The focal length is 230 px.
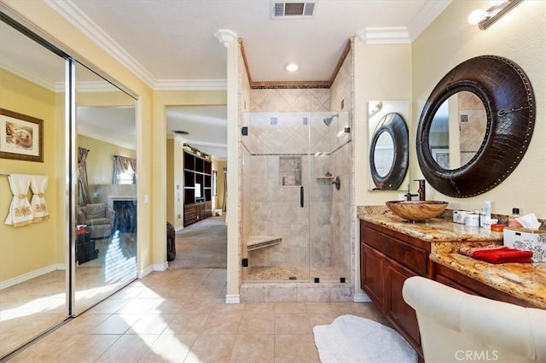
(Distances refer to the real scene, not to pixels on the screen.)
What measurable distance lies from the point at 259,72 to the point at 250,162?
49.7 inches

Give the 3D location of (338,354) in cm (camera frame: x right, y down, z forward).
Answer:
(46, 122, 164)

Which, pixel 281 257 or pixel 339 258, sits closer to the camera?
pixel 339 258

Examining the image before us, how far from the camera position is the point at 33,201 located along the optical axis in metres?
2.54

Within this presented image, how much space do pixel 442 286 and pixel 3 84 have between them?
3728mm

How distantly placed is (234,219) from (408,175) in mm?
1864

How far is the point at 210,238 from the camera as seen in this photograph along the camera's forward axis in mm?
5613

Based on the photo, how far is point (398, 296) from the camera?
5.46ft

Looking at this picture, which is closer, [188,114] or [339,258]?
[339,258]

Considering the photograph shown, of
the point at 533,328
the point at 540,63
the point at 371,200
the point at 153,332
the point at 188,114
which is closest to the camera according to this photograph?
the point at 533,328

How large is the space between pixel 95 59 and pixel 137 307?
2.57 metres

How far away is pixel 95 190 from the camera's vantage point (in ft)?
8.48

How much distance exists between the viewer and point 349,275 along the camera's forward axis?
2.52m

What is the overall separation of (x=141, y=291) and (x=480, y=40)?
3.94 meters

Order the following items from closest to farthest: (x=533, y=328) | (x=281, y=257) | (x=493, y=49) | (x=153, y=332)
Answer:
(x=533, y=328), (x=493, y=49), (x=153, y=332), (x=281, y=257)

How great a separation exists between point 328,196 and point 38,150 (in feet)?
11.7

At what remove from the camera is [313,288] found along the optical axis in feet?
8.18

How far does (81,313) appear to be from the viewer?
224 cm

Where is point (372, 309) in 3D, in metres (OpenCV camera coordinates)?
(0.97, 1.25, 2.27)

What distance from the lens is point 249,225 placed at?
11.0 ft

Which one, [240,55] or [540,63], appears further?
[240,55]

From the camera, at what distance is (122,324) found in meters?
2.06

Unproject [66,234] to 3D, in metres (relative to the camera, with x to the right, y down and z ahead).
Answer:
(-1.94, 0.50, 2.18)
